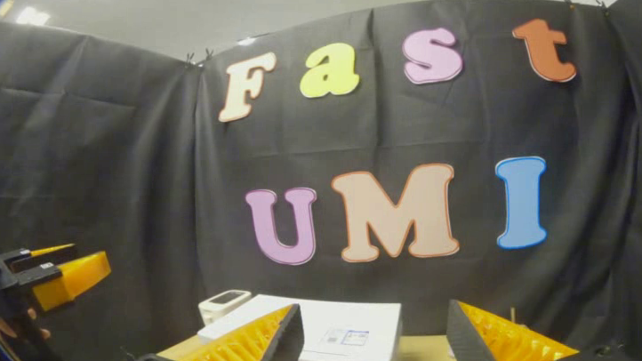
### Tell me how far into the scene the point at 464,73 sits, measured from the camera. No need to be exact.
Maybe 75 cm.

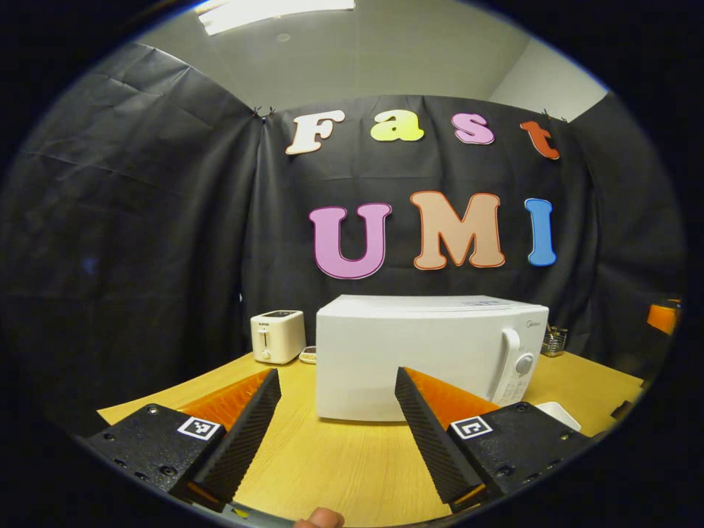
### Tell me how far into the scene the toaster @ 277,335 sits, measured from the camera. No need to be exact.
Maybe 62 cm.

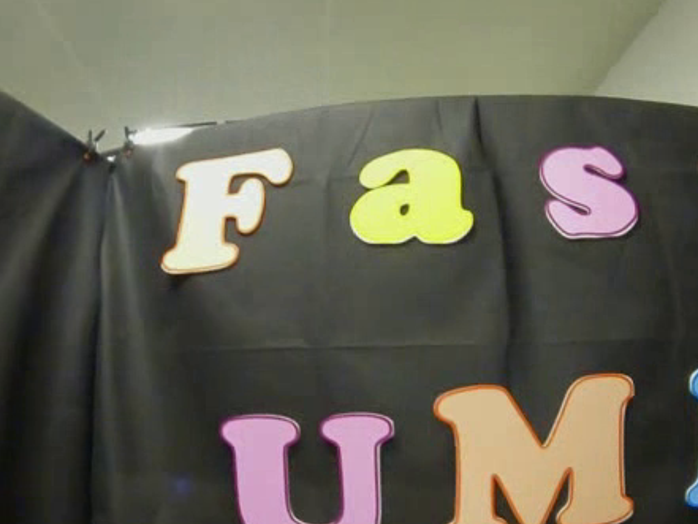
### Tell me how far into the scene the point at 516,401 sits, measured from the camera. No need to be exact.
Maybe 73 cm.

